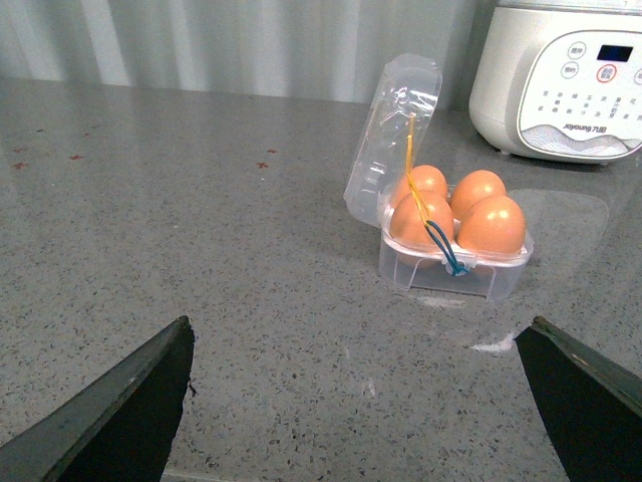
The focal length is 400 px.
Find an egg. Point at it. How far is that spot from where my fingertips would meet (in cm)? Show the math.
Where the fingertips would meet: pixel (355, 331), depth ≈ 10.2 cm
Egg: pixel (494, 225), depth ≈ 25.1 cm
Ahead = object depth − fingertip depth = 25.1 − 10.2 = 14.9 cm
Right of the fingertips ≈ 10.1 cm
Down from the fingertips ≈ -3.5 cm
Distance = √(ahead² + right² + down²) = √(14.9² + 10.1² + (-3.5)²) = 18.3 cm
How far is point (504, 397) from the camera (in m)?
0.20
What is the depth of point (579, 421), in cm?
8.1
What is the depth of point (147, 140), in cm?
50.8
